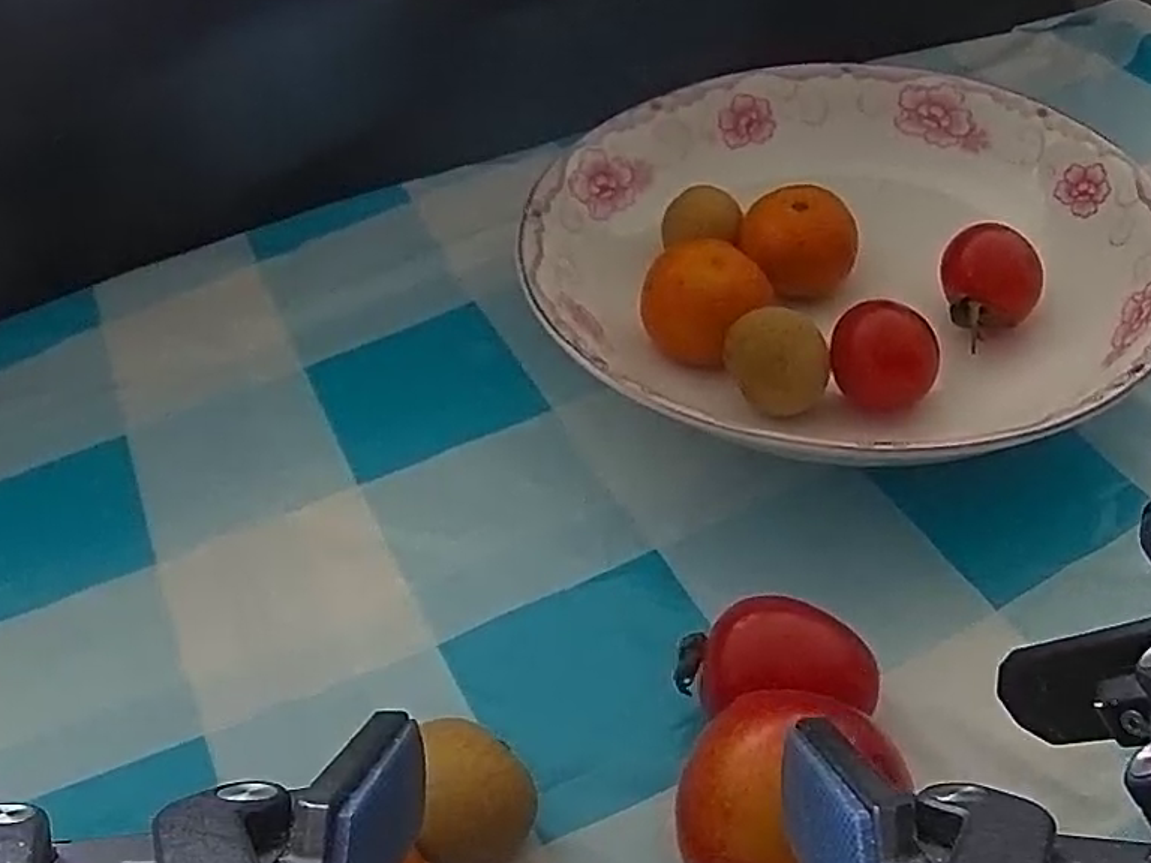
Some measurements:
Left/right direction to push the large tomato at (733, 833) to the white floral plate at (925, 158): right.
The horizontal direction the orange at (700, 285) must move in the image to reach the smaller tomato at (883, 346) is right.
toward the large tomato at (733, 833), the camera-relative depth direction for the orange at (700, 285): closer
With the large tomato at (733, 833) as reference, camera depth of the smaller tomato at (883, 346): farther.
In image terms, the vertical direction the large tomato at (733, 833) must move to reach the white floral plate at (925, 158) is up.
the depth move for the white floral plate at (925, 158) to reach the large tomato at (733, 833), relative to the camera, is closer
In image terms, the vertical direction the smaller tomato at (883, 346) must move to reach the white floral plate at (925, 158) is up.
